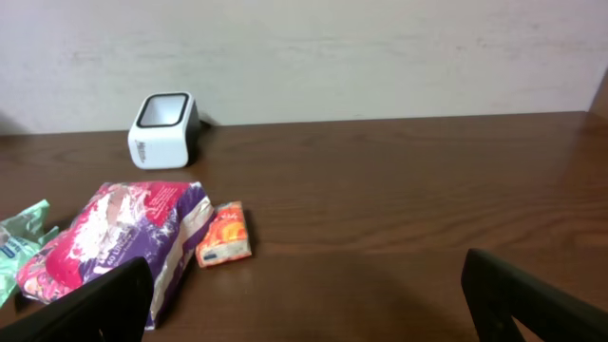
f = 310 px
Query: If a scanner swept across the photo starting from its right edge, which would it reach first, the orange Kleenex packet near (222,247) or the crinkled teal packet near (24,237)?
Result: the orange Kleenex packet
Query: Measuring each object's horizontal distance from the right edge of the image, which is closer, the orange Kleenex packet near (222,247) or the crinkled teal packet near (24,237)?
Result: the orange Kleenex packet
